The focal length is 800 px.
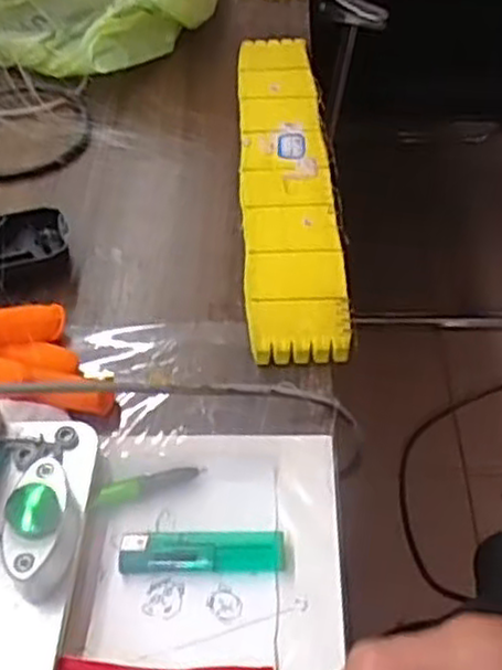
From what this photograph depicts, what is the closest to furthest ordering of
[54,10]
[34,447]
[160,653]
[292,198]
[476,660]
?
[476,660] → [160,653] → [34,447] → [292,198] → [54,10]

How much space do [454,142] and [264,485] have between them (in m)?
1.175

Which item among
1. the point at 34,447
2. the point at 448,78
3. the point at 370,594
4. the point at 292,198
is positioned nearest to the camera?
the point at 34,447

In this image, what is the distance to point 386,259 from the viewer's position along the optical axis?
1.548 meters

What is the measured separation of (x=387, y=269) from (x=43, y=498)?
126.8 cm

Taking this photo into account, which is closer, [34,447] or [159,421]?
[34,447]

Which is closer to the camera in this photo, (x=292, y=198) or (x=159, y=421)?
(x=159, y=421)

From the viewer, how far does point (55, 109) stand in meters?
0.640

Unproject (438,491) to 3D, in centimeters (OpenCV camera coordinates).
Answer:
(26.7, 22.3, 116.0)

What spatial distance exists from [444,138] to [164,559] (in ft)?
4.002

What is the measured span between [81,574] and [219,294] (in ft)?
0.638

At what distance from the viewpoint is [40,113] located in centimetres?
63.7

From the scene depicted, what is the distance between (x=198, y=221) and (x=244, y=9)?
11.65 inches

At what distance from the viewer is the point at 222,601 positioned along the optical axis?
37.8 centimetres

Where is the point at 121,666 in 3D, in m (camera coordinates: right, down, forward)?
(-0.055, 0.141, 0.347)

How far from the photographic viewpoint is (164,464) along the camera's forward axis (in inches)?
16.51

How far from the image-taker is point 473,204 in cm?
150.2

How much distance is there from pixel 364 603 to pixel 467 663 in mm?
898

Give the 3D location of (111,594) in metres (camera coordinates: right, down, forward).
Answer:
(-0.066, 0.122, 0.383)

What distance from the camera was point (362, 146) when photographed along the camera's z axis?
1.403 metres

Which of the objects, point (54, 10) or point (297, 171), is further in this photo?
point (54, 10)

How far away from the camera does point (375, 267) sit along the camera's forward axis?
5.103ft

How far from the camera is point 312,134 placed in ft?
1.953
